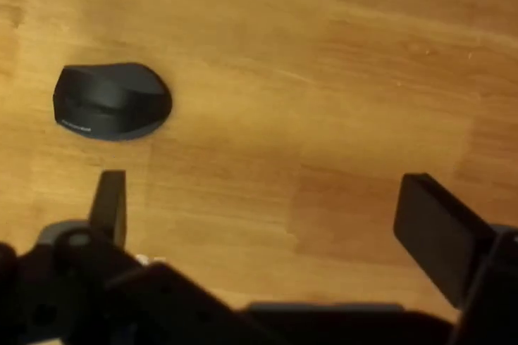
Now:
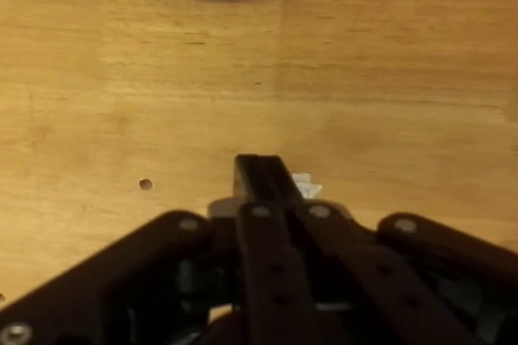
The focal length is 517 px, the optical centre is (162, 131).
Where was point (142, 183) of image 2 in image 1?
hidden
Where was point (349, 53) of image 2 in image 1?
[191, 181]
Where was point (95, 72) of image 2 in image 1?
[24, 176]
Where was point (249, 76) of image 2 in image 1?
[128, 189]
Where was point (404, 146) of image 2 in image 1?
[225, 244]
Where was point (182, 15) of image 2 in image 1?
[87, 146]
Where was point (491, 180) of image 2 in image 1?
[280, 271]
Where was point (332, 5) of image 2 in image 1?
[181, 151]
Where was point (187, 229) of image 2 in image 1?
on the gripper
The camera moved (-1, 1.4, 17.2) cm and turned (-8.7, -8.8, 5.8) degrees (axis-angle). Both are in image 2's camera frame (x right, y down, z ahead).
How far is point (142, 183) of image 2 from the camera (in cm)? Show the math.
In image 1: hidden, so can't triangulate
Estimated depth ≈ 37.5 cm
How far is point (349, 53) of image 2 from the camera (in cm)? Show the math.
In image 1: (191, 181)
Lens distortion: small
Without the rotation = (191, 181) rotated by (8.7, 8.8, -5.8) degrees = (273, 95)
Shift in x = 273 − 349 = -76 px
Pixels from centre = 273 − 162 = 111 px
Depth = (focal length × move right − pixels from centre × move ahead) / shift = (517 × (-1) − 111 × 17.2) / (-76) = (-517 − 1909.2) / (-76) = -2426.2 / (-76) = 31.9 cm
